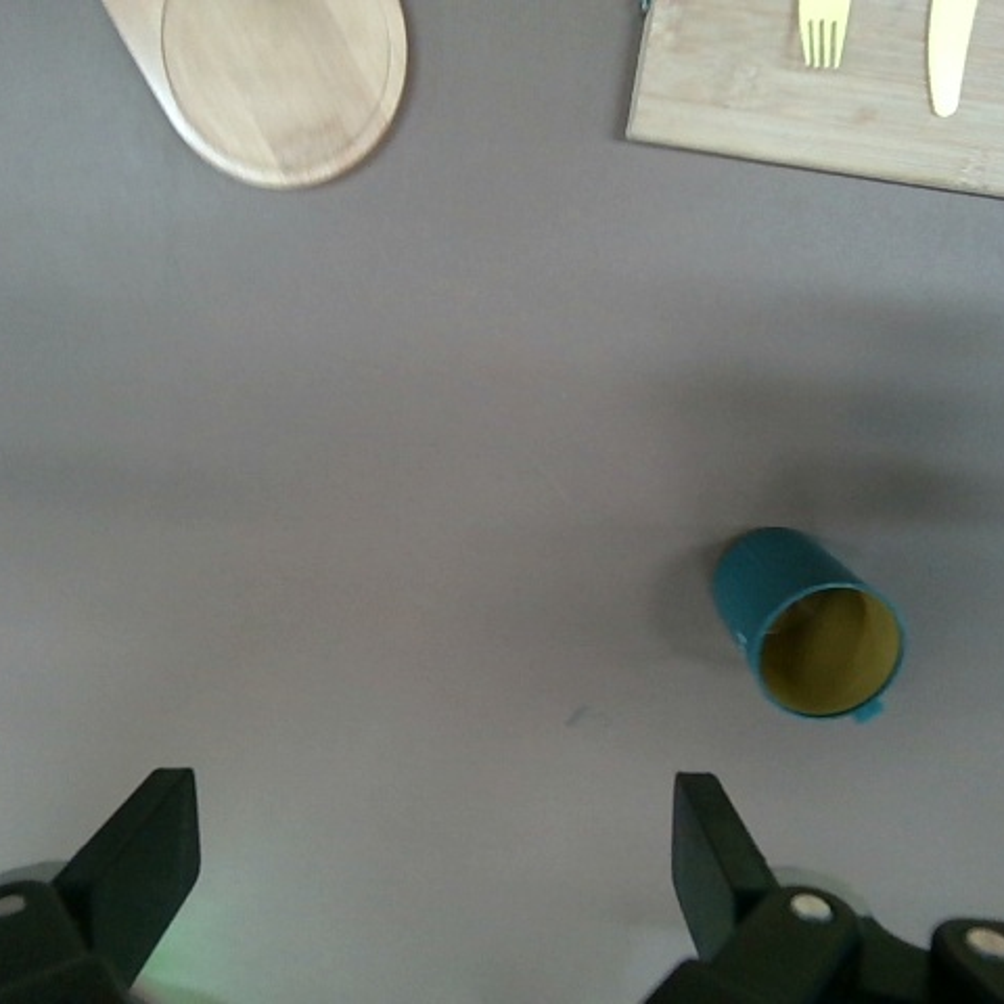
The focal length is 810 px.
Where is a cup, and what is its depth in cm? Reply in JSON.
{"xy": [787, 643], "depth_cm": 50.8}
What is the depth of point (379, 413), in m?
0.493
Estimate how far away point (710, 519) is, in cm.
51.3
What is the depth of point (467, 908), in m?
0.609
